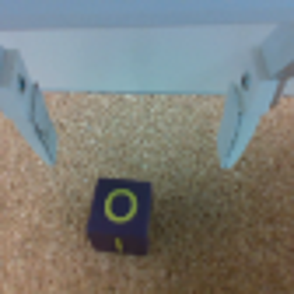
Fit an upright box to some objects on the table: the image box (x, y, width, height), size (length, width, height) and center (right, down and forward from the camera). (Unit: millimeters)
1. dark purple cube: [88, 178, 62, 78]; [36, 34, 35]; [-15, 45, 228] mm

